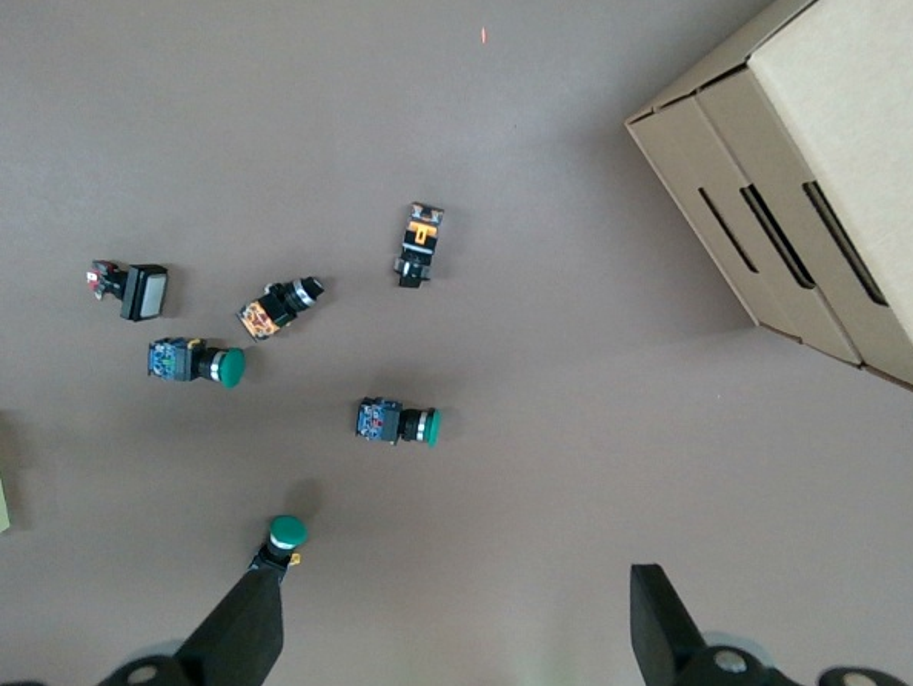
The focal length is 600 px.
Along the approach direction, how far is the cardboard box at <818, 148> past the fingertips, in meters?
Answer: 0.166 m
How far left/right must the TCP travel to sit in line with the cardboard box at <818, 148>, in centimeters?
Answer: 18.3 cm right
